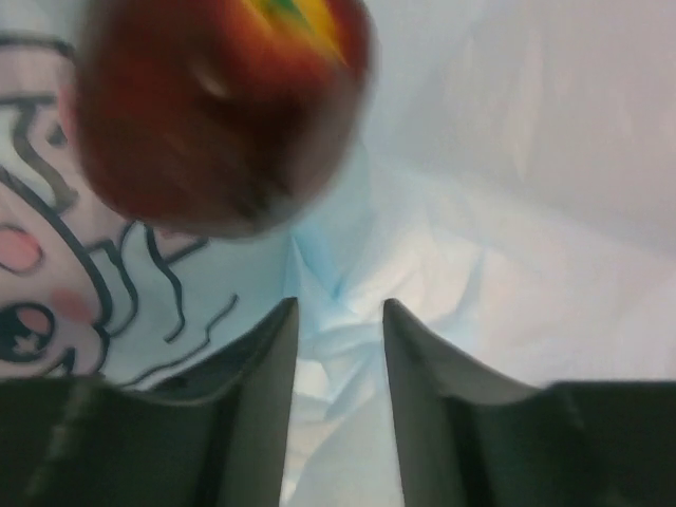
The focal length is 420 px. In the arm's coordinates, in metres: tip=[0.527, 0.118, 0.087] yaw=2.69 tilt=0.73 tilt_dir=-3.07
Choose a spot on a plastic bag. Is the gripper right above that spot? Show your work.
Plastic bag: at (501, 201)
Going straight down, the gripper lands at: (242, 224)
Offset right in the image: about 0.212 m
Offset up in the image: about -0.045 m (measured parallel to the ground, though from here the point appears above the landing spot)
Image right, in the arm's axes = (cos(yaw), sin(yaw)) = (cos(2.69), sin(2.69)) = (-0.900, 0.436)
Image up, in the arm's axes = (-sin(yaw), cos(yaw)) = (-0.436, -0.900)
Move = offset right * image right + offset up * image up = 0.212 * (-0.900, 0.436) + (-0.045) * (-0.436, -0.900) = (-0.171, 0.133) m
Goal = tip + move = (0.527, 0.118) + (-0.171, 0.133) = (0.356, 0.251) m
Length of the move = sqrt((-0.171)^2 + 0.133^2) = 0.217 m
Lined up (within 0.02 m)? 0.217 >= 0.02, so no
